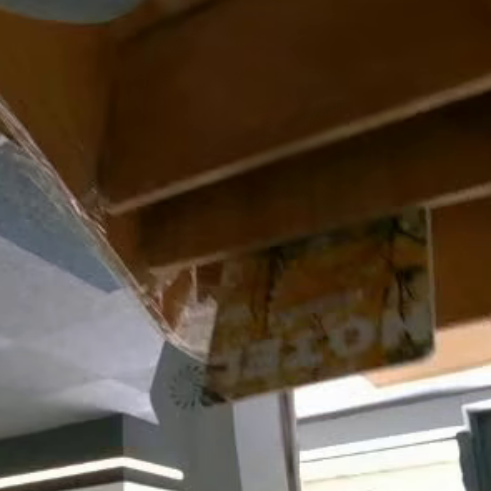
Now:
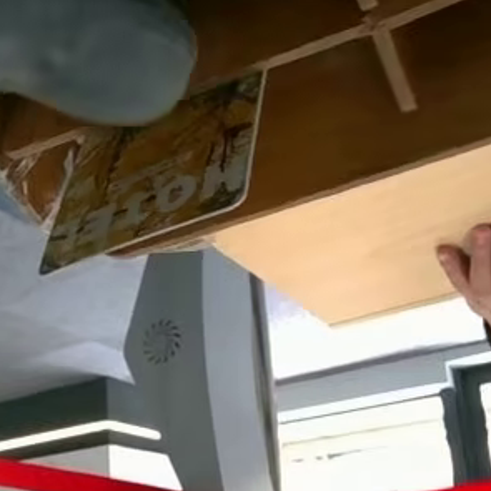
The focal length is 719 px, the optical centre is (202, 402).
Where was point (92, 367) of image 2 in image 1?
[109, 403]
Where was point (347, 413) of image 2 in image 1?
[361, 453]
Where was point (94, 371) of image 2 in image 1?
[111, 408]
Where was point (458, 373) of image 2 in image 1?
[475, 417]
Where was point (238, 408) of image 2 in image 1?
[264, 453]
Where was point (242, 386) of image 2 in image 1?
[267, 432]
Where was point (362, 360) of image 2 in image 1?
[377, 401]
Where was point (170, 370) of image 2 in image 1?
[197, 414]
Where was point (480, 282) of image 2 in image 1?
out of view
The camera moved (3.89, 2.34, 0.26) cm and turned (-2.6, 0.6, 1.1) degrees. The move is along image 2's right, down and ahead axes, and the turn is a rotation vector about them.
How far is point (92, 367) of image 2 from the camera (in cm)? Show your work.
In image 1: (109, 403)
Lens distortion: small
Corrected for the turn = (109, 403) rotated by (2.6, -0.6, -1.1) degrees = (101, 372)
Shift in x = 101 - 92 = 9 px, too small to triangulate
Estimated depth ~ 349.0 cm
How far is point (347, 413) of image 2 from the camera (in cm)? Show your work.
In image 1: (361, 453)
Lens distortion: small
Corrected for the turn = (361, 453) rotated by (2.6, -0.6, -1.1) degrees = (353, 417)
Shift in x = 353 - 347 = 6 px, too small to triangulate
Estimated depth ~ 425.7 cm
